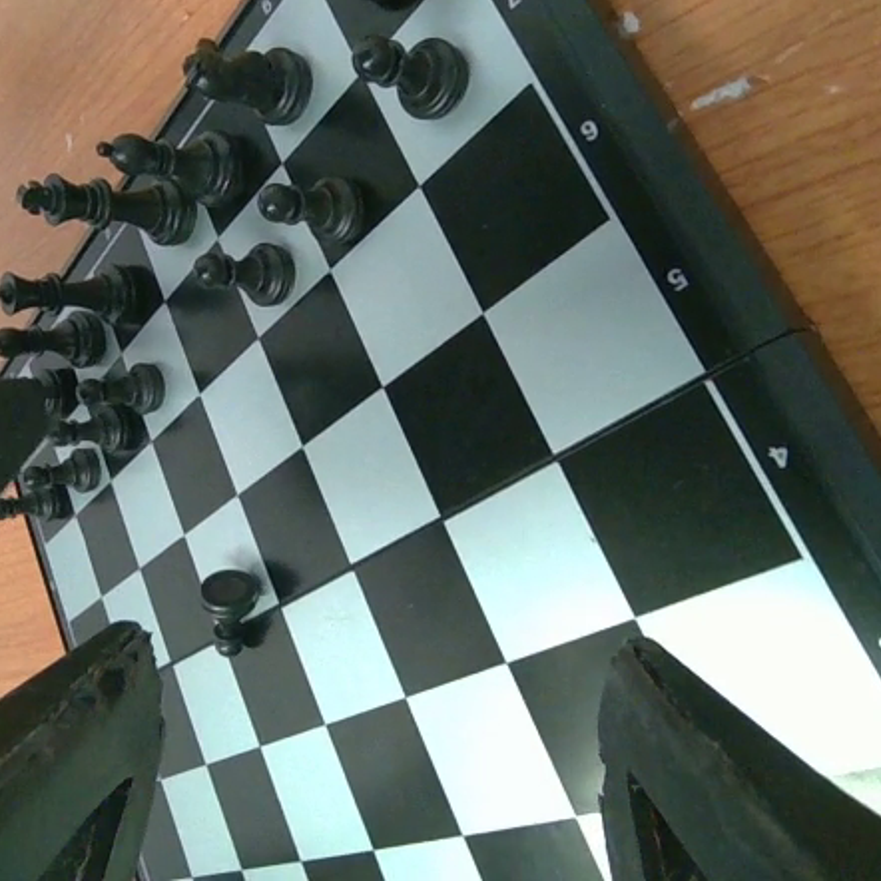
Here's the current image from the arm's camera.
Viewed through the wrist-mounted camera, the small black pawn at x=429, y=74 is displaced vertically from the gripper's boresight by 0.059 m up.
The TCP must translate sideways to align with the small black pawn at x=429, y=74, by 0.007 m right.
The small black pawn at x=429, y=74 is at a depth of 0.151 m.
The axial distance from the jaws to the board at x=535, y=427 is 0.062 m.
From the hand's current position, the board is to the right.
